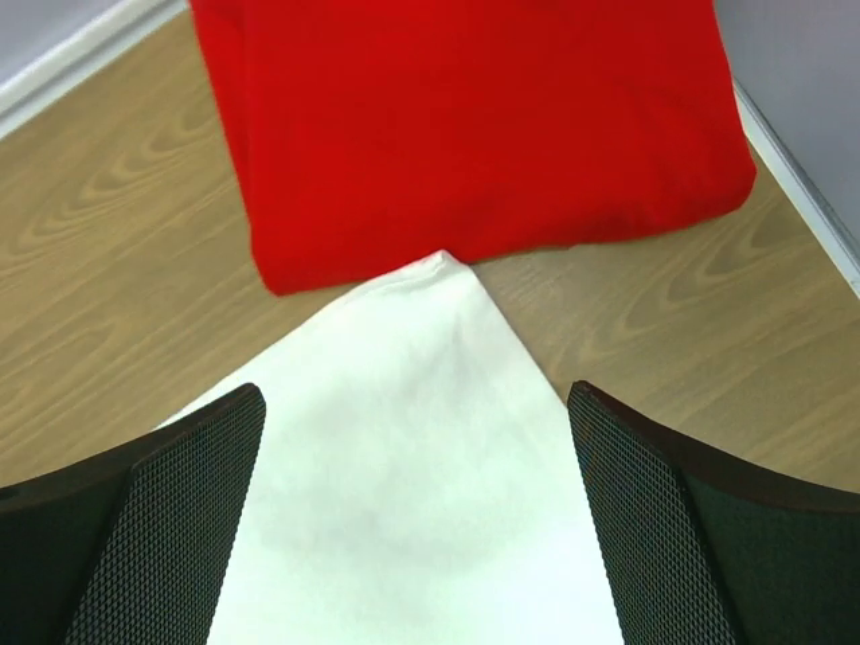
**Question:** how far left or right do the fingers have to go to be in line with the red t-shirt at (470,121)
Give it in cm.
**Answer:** 2.6 cm to the right

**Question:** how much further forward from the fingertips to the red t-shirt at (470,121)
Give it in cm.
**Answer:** approximately 16.3 cm

